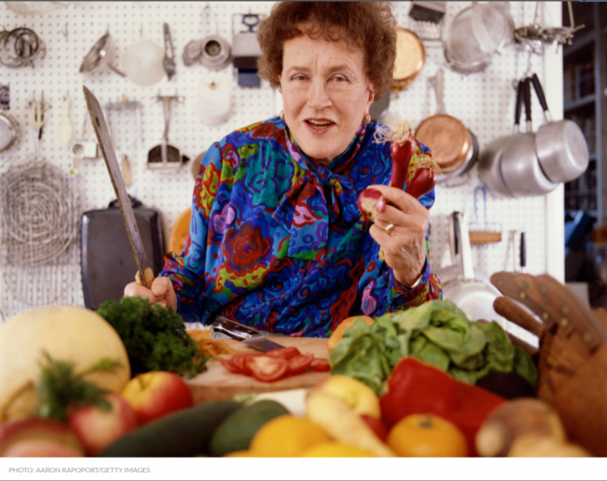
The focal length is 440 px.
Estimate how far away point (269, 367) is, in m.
0.654
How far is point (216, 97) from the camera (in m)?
2.307
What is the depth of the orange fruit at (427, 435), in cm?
39.0
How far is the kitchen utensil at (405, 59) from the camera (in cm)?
229.7
